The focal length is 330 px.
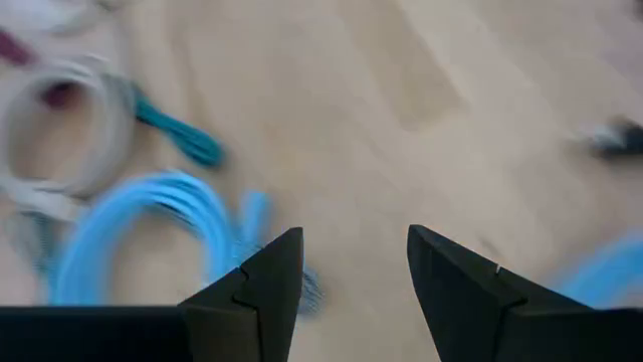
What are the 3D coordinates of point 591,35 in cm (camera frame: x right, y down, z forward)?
(18.7, -10.2, 22.4)

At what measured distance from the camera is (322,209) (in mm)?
231

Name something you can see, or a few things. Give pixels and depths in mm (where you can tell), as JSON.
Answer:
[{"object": "light blue coil", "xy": [151, 241], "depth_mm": 253}, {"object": "teal cord", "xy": [181, 136]}]

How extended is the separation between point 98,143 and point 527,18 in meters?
0.372

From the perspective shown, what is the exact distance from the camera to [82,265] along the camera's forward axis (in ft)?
0.768

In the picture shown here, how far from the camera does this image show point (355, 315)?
0.206m

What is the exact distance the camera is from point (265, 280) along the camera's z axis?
68mm

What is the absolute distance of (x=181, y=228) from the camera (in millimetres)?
251

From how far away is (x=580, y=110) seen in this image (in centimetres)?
21.1

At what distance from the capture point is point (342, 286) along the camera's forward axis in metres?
0.213

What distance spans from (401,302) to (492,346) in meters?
0.148

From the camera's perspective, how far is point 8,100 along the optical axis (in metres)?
0.343

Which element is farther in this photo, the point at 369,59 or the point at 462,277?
the point at 369,59

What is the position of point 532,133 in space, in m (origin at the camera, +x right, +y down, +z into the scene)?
(0.139, -0.033, 0.214)

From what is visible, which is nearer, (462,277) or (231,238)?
(462,277)

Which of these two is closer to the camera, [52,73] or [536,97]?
[536,97]

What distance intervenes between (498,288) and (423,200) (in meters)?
0.157

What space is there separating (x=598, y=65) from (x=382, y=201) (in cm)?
17.2
